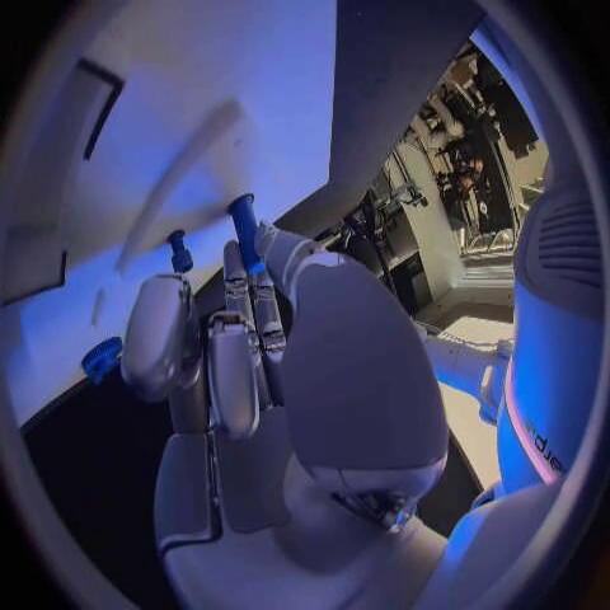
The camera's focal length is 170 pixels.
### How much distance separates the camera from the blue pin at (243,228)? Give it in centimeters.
10.9 centimeters

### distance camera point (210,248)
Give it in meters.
0.146 meters

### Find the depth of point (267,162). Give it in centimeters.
9.6 centimeters

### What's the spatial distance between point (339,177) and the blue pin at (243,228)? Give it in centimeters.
16.6 centimeters

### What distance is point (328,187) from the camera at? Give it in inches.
8.7 inches

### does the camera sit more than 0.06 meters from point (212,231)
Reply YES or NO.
YES

